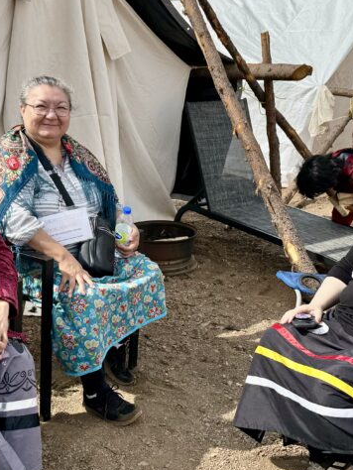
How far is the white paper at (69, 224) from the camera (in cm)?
301.0
